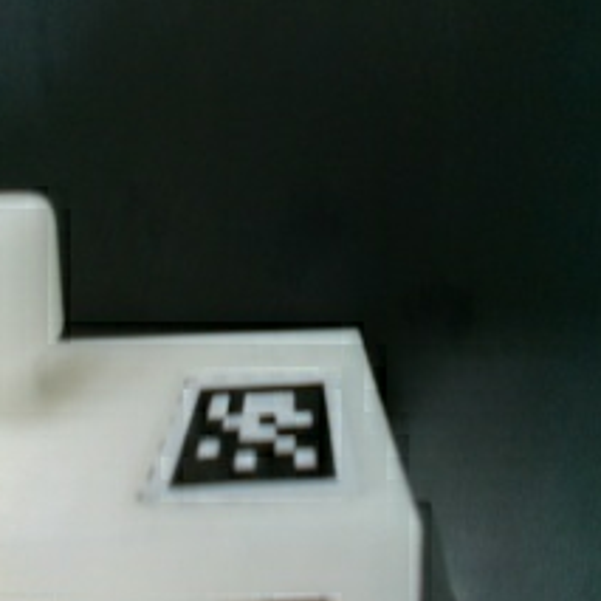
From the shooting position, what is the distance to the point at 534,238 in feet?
0.278

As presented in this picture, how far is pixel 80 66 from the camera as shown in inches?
3.19

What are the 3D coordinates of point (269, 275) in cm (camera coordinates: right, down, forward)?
(-0.6, -0.3, 8.6)

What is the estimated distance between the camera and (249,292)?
86 millimetres

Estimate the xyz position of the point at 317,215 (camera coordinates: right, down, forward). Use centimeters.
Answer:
(0.3, -0.9, 8.4)

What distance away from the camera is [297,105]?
0.268 feet

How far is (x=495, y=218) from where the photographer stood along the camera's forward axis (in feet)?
0.276

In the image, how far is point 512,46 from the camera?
8.0 centimetres

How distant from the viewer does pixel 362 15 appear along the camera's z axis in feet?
0.261

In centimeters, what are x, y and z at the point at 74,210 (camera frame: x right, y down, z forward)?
(-4.3, -1.0, 8.5)

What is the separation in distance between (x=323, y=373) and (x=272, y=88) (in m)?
0.031

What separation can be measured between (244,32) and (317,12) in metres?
0.013

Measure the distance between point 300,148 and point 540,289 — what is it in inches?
1.91

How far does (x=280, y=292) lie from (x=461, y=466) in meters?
0.042

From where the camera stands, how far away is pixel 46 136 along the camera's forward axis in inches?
3.26

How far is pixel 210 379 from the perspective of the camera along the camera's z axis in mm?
76
